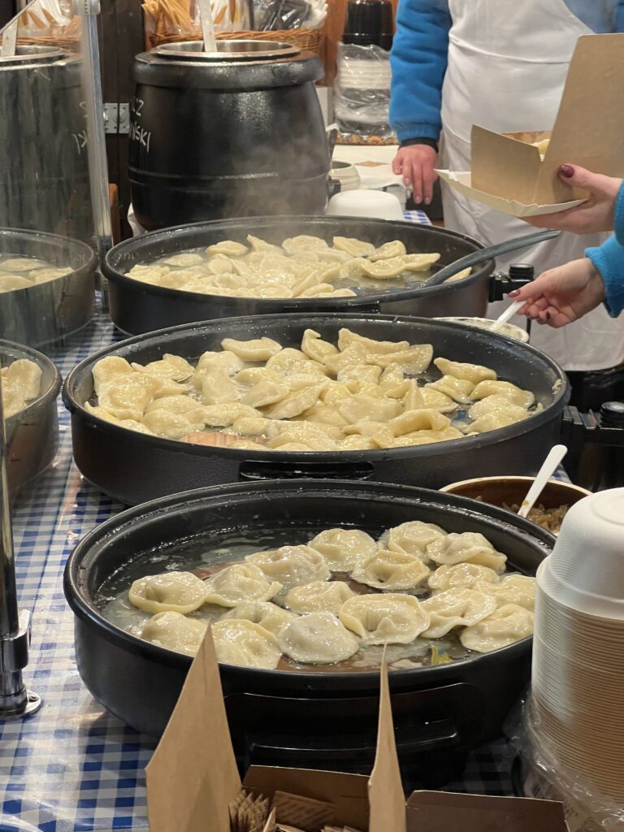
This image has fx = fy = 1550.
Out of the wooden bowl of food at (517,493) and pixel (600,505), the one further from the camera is the wooden bowl of food at (517,493).
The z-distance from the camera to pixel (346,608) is 1.32 m.
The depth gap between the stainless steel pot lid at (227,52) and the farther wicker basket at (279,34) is 0.53 m.
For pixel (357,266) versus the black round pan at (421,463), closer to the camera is the black round pan at (421,463).
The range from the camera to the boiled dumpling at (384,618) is 1.30 m.
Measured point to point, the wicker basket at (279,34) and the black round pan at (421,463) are 1.64 m apart.
